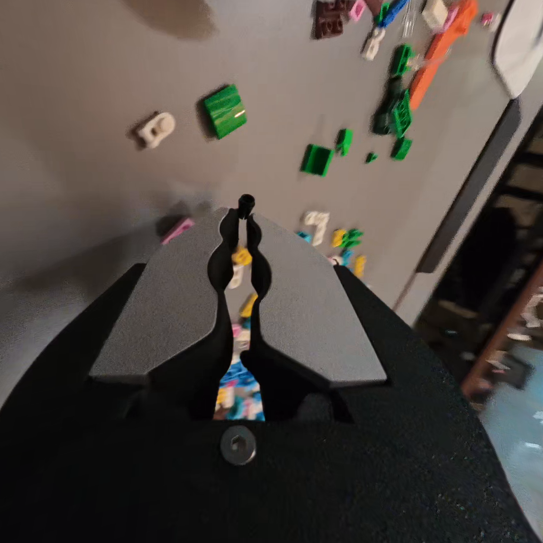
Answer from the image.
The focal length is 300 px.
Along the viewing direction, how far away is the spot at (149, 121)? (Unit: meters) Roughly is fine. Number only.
0.10
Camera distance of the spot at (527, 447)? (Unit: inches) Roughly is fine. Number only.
128
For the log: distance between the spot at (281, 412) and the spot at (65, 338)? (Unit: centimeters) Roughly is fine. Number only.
18
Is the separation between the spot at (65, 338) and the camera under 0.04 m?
no
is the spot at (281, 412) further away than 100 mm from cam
yes
